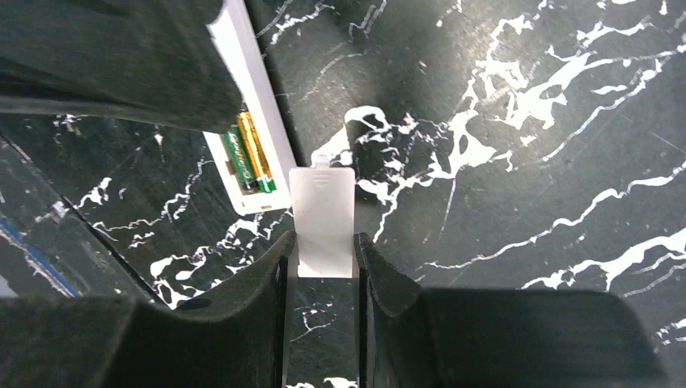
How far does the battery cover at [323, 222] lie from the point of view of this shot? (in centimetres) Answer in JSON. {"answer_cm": 13.9}
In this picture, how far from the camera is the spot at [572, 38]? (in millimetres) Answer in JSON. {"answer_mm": 145}
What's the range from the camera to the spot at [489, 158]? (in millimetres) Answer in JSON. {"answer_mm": 172}
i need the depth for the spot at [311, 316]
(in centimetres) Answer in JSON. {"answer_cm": 24.0}
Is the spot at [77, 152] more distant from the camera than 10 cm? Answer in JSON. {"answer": true}
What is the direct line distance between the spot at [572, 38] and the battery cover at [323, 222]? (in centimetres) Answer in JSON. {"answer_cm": 12.8}
